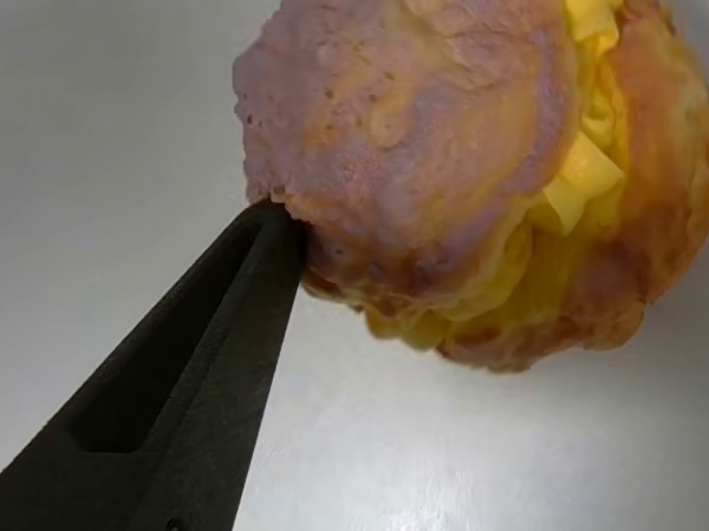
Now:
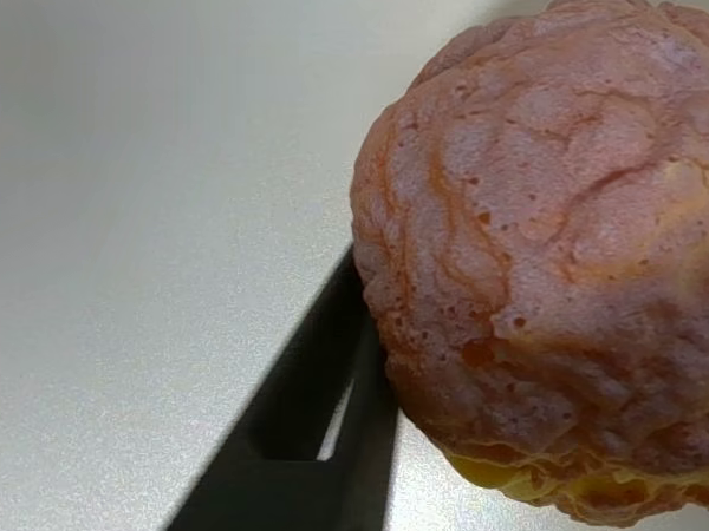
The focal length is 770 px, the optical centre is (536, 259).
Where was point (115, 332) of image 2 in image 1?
[167, 258]
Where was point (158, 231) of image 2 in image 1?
[204, 172]
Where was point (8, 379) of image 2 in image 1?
[78, 302]
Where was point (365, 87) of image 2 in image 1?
hidden
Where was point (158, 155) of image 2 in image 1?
[204, 108]
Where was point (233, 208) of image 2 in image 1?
hidden
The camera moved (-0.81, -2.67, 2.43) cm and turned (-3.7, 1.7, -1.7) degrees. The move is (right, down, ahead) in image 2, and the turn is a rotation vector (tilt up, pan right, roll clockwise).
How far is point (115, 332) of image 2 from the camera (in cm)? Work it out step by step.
Match in image 1: (167, 258)
Lens distortion: small
Corrected for the turn = (167, 258) rotated by (3.7, -1.7, 1.7) degrees = (138, 196)
Parallax in y = 196 - 332 = -136 px
Pixels from centre = 196 - 259 = -63 px
Depth = (focal length * move down - pixels from centre * move ahead) / parallax = (770 * (-2.67) - (-63) * 2.43) / (-136) = (-2055.9 - (-153.09)) / (-136) = -1902.81 / (-136) = 14.0 cm
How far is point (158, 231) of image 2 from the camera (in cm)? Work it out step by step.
Match in image 1: (204, 172)
Lens distortion: small
Corrected for the turn = (204, 172) rotated by (3.7, -1.7, 1.7) degrees = (177, 109)
Parallax in y = 109 - 231 = -122 px
Pixels from centre = 109 - 259 = -150 px
Depth = (focal length * move down - pixels from centre * move ahead) / parallax = (770 * (-2.67) - (-150) * 2.43) / (-122) = (-2055.9 - (-364.5)) / (-122) = -1691.4 / (-122) = 13.9 cm
